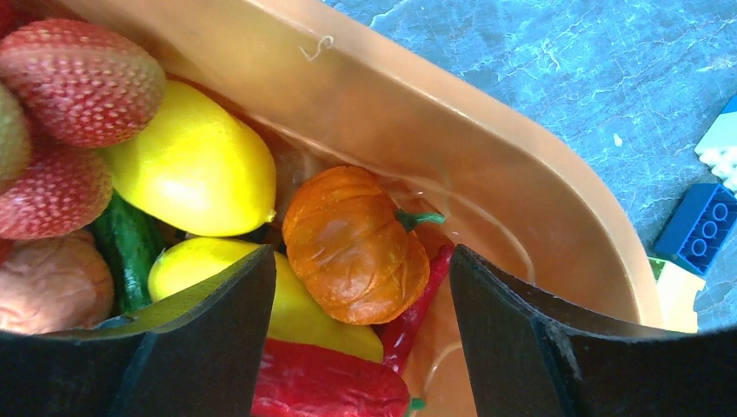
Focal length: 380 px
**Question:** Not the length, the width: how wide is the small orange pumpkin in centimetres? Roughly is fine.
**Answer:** roughly 7 cm

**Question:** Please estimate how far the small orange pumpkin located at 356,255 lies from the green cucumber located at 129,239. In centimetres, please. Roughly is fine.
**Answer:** roughly 11 cm

